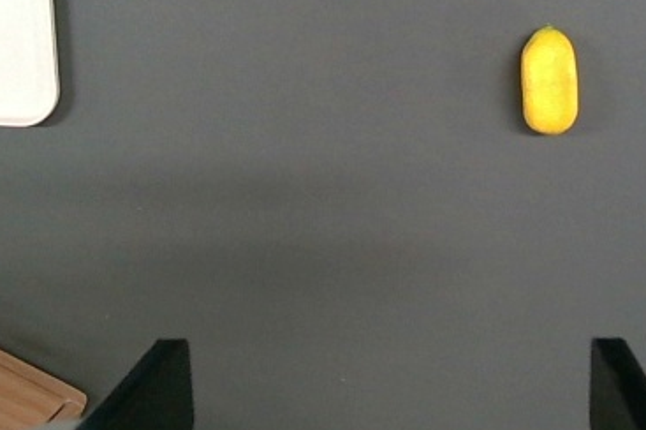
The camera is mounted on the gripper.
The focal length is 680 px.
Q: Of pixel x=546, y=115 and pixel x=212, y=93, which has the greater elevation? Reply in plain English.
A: Of pixel x=546, y=115 and pixel x=212, y=93, pixel x=546, y=115 is higher.
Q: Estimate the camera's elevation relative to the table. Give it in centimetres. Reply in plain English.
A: The camera is 58.3 cm above the table.
